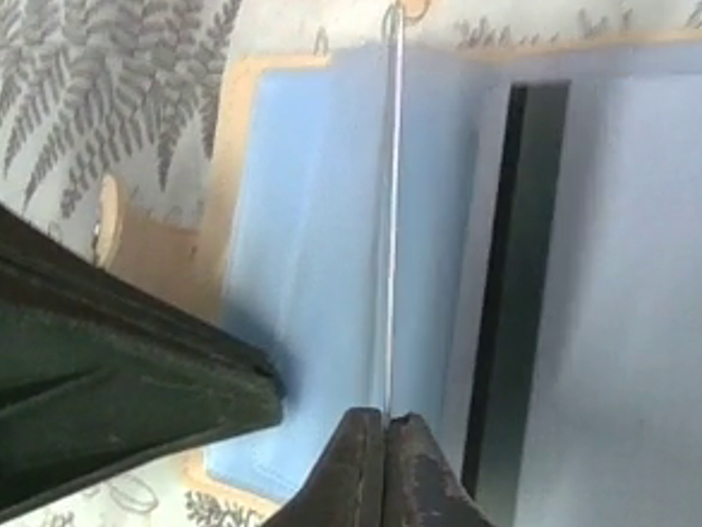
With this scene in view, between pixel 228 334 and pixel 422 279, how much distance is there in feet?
0.20

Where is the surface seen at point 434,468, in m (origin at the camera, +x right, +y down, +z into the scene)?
(0.010, 0.023, 0.117)

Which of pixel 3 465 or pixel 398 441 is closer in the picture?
pixel 398 441

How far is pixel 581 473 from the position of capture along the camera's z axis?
0.17m

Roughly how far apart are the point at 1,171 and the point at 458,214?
0.19 meters

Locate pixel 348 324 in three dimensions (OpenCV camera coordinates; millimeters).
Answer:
(0, 13, 213)

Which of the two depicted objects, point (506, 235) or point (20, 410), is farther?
point (20, 410)

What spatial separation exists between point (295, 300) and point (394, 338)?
0.03 m

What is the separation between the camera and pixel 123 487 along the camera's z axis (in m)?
0.27

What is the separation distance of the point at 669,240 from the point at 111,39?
0.19 metres

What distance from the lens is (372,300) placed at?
0.681 ft

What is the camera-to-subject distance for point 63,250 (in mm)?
221

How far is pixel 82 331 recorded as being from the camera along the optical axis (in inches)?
8.23

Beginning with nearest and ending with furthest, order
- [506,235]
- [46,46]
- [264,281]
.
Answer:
[506,235] → [264,281] → [46,46]

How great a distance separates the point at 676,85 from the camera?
0.18 meters

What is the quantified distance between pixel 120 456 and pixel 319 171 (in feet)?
0.25

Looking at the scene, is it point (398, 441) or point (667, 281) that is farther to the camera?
point (667, 281)

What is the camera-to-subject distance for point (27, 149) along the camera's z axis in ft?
1.07

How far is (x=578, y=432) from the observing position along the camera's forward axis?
176 millimetres

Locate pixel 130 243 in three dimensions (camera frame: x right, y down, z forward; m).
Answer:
(-0.049, -0.004, 0.236)

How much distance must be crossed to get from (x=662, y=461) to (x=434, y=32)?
0.10 metres

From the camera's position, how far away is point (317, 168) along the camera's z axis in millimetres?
224

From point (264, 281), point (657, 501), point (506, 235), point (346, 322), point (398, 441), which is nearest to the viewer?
point (398, 441)
